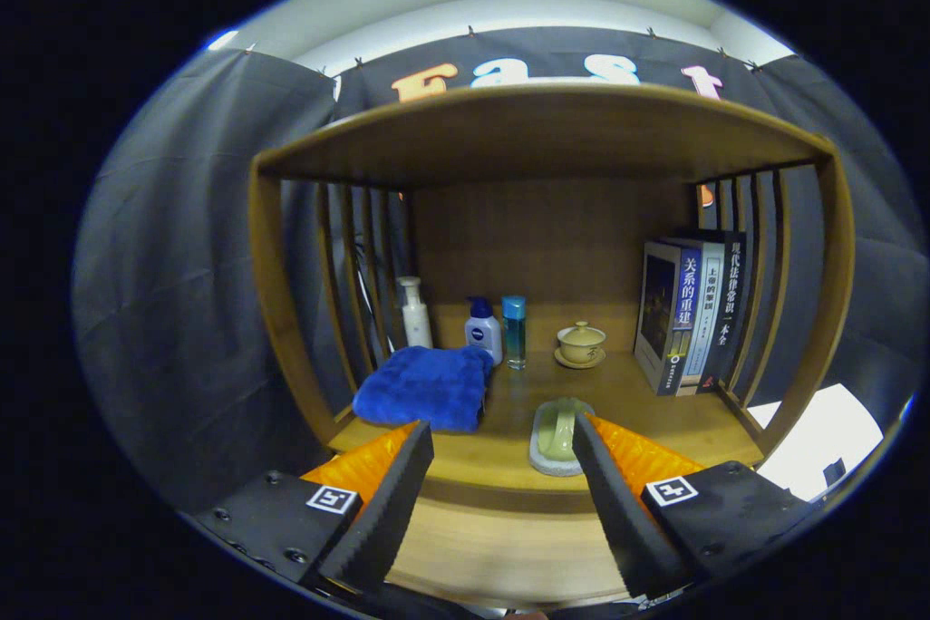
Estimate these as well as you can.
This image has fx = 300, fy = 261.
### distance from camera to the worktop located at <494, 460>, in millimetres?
About 297 millimetres

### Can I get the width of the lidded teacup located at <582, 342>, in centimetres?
About 8.3 centimetres

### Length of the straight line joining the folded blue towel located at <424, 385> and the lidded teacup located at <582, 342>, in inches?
About 10.6 inches

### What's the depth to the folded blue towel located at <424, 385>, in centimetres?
About 37.1 centimetres

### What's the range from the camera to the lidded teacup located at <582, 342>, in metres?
About 0.485 metres

